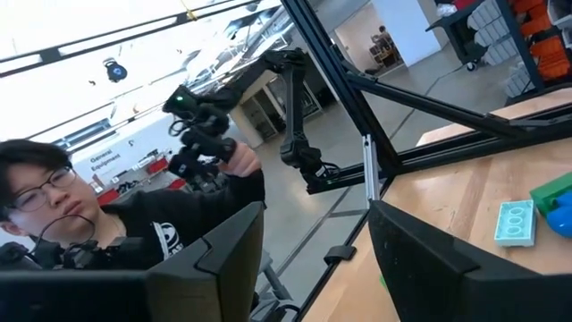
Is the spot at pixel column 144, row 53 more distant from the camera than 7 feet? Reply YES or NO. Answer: YES
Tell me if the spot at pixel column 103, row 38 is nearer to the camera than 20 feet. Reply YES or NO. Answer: YES
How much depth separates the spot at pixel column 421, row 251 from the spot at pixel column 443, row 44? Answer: about 13.7 feet
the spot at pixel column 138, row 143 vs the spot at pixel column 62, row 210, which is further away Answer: the spot at pixel column 138, row 143
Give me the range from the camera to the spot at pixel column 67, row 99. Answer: about 11.4 feet
